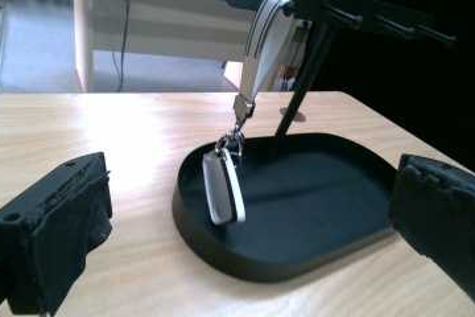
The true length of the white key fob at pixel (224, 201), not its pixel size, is 6 cm.
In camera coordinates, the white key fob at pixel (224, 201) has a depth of 24 cm.
